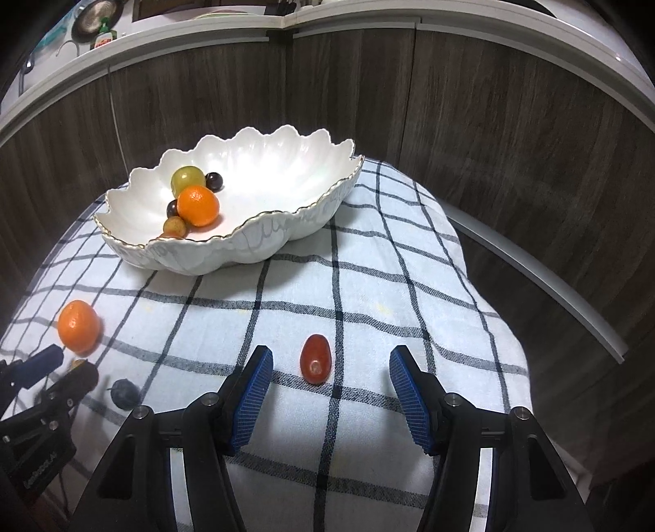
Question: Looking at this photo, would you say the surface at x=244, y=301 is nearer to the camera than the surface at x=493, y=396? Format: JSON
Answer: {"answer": false}

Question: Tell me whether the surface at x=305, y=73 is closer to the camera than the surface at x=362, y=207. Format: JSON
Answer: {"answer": false}

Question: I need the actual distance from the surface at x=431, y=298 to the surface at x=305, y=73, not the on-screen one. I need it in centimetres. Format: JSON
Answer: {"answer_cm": 60.2}

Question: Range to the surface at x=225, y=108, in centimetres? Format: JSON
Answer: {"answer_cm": 47.2}

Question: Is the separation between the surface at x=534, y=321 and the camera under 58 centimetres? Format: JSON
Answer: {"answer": true}

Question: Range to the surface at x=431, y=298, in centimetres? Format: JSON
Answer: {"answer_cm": 17.7}

